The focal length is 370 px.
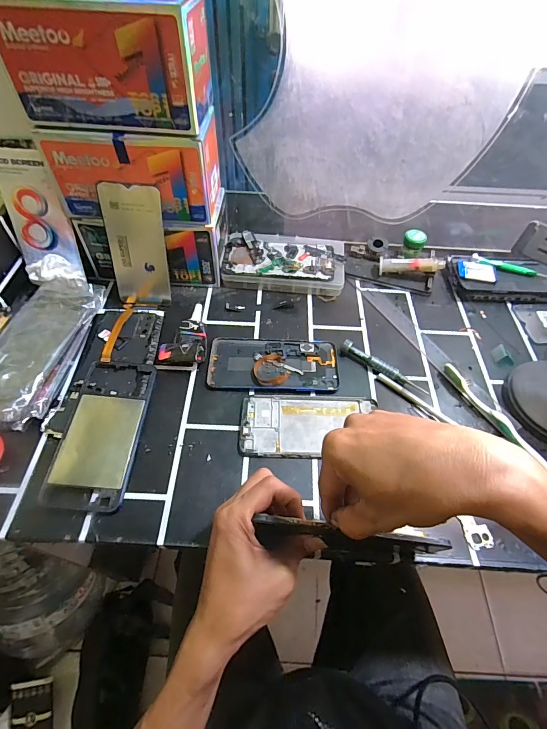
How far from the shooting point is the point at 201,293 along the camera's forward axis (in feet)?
1.696

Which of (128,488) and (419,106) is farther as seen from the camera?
(419,106)

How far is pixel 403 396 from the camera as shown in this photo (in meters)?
0.423

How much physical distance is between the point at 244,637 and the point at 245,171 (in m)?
0.504

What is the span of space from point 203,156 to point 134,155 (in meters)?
0.072

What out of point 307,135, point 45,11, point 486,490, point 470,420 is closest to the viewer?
point 486,490

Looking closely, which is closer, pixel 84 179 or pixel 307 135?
pixel 84 179

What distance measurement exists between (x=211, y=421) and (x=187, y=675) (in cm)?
21.2

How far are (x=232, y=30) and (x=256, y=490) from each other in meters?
0.449

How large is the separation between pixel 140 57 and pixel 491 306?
19.69 inches

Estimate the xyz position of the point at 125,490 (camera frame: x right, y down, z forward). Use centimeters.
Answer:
(-14.1, 12.0, 35.1)

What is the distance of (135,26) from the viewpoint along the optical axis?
0.311m

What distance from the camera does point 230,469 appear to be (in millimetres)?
370

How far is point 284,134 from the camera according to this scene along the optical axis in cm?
45.7

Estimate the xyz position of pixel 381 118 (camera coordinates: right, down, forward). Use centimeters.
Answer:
(12.9, -29.2, 43.8)

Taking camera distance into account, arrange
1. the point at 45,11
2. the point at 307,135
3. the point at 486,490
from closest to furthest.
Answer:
1. the point at 486,490
2. the point at 45,11
3. the point at 307,135

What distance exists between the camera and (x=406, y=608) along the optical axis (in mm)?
546

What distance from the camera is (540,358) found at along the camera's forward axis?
18.23 inches

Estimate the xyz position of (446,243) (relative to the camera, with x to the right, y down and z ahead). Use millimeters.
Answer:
(274, -192, 584)

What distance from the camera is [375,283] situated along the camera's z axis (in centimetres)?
53.5

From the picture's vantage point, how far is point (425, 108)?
0.430 meters

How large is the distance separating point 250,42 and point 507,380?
46.8 centimetres

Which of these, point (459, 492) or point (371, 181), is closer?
point (459, 492)
